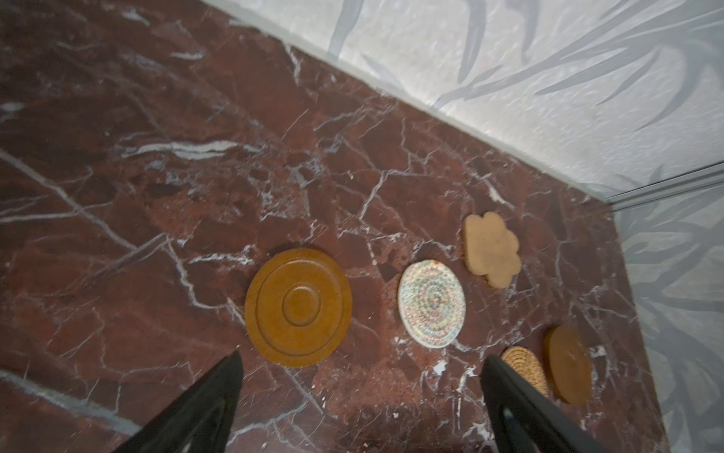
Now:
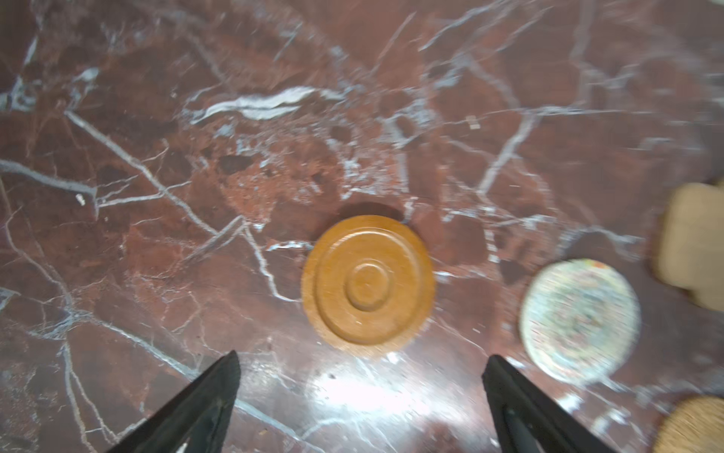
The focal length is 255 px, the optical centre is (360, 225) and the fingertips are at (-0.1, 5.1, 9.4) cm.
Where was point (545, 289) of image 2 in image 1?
[409, 280]
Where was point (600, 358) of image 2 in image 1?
[450, 326]
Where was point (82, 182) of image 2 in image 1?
out of view
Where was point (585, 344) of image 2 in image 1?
[439, 317]
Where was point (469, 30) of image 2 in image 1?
[342, 124]
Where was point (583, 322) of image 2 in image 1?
[434, 301]
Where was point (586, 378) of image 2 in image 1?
[446, 344]
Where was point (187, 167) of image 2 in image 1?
[111, 191]
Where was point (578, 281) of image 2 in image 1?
[426, 273]
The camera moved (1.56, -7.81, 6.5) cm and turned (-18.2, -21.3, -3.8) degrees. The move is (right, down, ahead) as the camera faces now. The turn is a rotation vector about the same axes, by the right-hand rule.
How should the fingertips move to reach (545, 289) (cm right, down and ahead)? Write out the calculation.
In image 1: (409, 280)
Lens distortion: small
With the camera's turn undone = (409, 280) rotated by (18.2, 21.3, 3.8) degrees = (517, 206)
Shift in y = 206 - 289 = -83 px
Pixels from centre = 206 - 225 = -19 px
Depth = (focal length * move down - pixels from centre * move ahead) / shift = (255 * (-7.81) - (-19) * 6.5) / (-83) = (-1991.55 - (-123.5)) / (-83) = -1868.05 / (-83) = 22.5 cm
Right of the camera ~ 16.4 cm
Down from the camera ~ 5.3 cm
Offset = (right, down, depth) - fingertips = (16.4, 5.3, 22.5) - (-0.1, 5.1, 9.4) = (16.5, 0.2, 13.1) cm
Between the fingers? no
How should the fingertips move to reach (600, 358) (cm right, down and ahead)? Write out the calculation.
In image 1: (450, 326)
Lens distortion: small
With the camera's turn undone = (450, 326) rotated by (18.2, 21.3, 3.8) degrees = (559, 261)
Shift in y = 261 - 358 = -97 px
Pixels from centre = 261 - 225 = 36 px
Depth = (focal length * move down - pixels from centre * move ahead) / shift = (255 * (-7.81) - 36 * 6.5) / (-97) = (-1991.55 - 234) / (-97) = -2225.55 / (-97) = 22.9 cm
Right of the camera ~ 21.7 cm
Down from the camera ~ 11.2 cm
Offset = (right, down, depth) - fingertips = (21.7, 11.2, 22.9) - (-0.1, 5.1, 9.4) = (21.8, 6.1, 13.5) cm
Between the fingers? no
